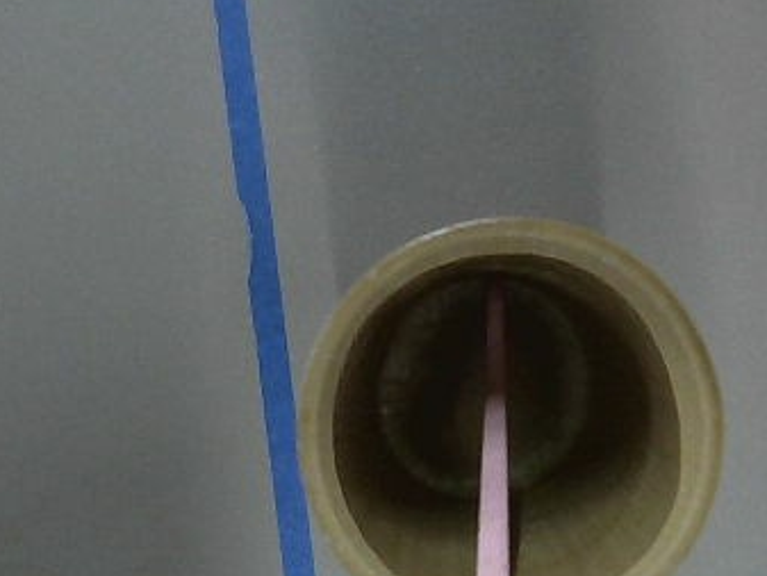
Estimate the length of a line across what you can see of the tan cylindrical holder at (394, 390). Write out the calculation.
True size ≈ 8.0 cm
Opposite edges: (301, 431), (720, 431)
Size in pixels = 720 - 301 = 419 px
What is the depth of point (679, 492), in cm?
20.1
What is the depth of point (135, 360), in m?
0.335
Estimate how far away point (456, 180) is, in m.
0.328
